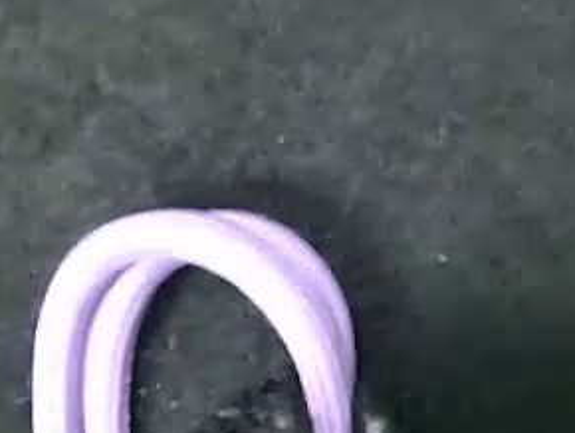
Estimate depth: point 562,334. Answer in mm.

Approximately 128 millimeters

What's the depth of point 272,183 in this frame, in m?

Approximately 0.130 meters

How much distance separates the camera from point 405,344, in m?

Approximately 0.133 meters

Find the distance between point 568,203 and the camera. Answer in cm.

Approximately 12.3 centimeters

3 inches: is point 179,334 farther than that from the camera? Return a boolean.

True

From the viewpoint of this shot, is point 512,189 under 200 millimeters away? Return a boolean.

True

